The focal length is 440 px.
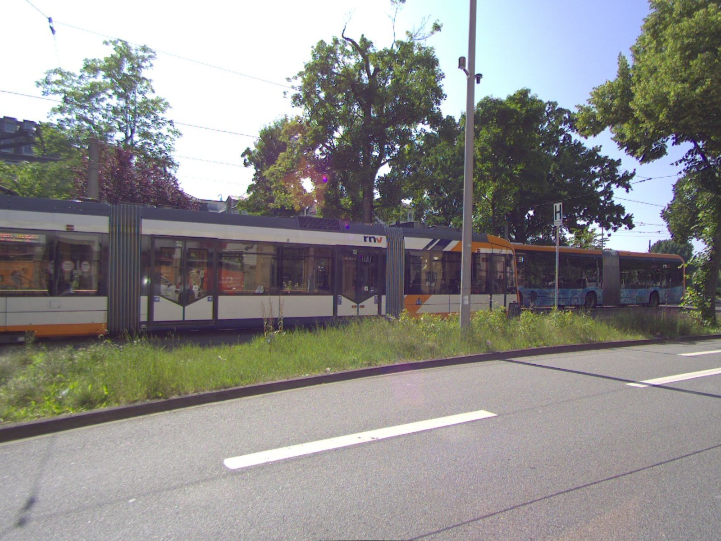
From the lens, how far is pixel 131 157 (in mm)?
22623

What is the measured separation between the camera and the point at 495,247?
54.6 ft

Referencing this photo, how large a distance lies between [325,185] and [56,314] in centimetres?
1536

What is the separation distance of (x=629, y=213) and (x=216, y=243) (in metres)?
48.5

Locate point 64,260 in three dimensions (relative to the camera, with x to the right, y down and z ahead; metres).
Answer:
(-8.08, -0.26, 12.31)

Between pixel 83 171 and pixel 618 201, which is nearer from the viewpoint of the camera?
pixel 83 171

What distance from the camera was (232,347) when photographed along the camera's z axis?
816 centimetres

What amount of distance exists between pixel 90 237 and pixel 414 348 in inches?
311

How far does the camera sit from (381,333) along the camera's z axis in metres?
8.85

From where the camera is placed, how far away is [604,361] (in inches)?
314

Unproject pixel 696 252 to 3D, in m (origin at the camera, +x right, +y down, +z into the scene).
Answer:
(11.32, -0.59, 14.66)

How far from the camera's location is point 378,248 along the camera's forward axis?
14.1 meters

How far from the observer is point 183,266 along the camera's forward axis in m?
11.7

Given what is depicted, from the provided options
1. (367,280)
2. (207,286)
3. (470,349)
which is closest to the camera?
(470,349)

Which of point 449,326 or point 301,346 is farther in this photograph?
point 449,326

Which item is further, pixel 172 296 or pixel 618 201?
pixel 618 201

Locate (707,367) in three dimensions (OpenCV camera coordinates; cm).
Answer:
(588, 158, 738)

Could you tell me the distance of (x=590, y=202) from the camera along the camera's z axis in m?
42.4

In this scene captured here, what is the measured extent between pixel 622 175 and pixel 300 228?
1624 inches

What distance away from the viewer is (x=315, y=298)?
43.4 feet

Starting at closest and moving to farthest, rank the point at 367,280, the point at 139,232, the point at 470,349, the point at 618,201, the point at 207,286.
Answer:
the point at 470,349
the point at 139,232
the point at 207,286
the point at 367,280
the point at 618,201

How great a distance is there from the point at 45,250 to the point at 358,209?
18.8m

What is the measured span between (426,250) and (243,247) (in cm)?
617
